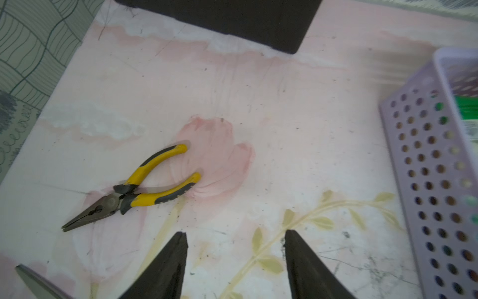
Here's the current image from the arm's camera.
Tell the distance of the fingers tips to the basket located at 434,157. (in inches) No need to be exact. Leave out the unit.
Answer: 9
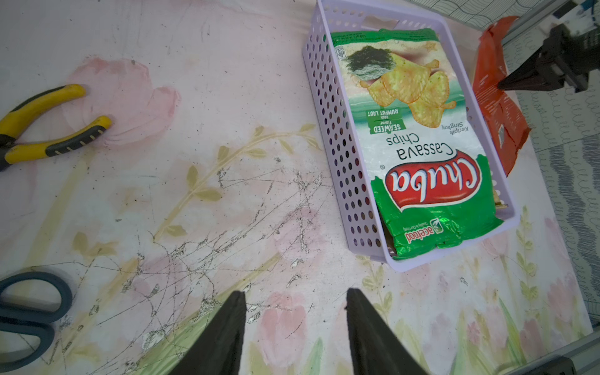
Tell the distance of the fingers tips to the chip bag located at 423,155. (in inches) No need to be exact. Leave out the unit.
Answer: 10
